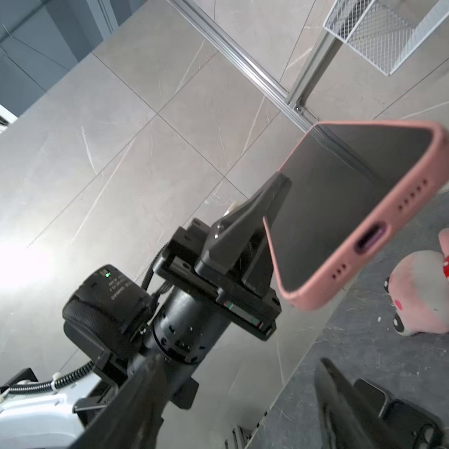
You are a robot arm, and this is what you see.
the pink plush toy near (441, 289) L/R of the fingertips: Right.
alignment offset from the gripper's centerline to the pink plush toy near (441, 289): 27.1 cm to the right and 13.7 cm down.
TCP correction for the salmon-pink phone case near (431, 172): 5.3 cm to the right and 6.9 cm up.
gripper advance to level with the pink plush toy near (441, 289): 20.8 cm.
